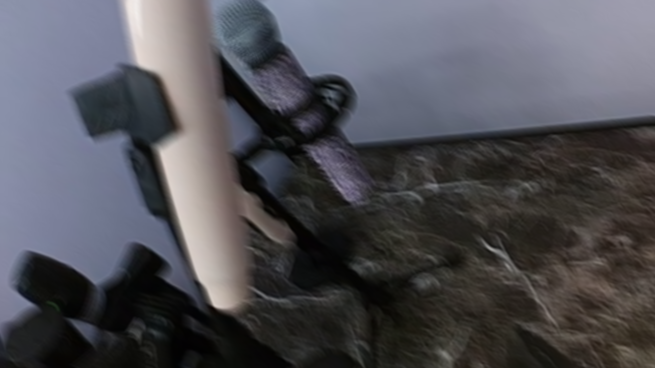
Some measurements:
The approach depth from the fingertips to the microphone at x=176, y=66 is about 10.2 cm.
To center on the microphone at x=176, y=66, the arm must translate left.
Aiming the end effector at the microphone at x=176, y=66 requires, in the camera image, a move up.
